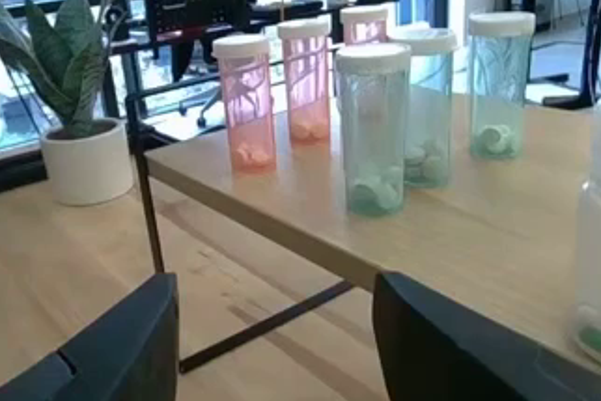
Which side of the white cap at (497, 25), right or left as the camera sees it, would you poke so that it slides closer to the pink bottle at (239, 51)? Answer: Right.
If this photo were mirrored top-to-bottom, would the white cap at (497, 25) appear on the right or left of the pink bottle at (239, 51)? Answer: Right.
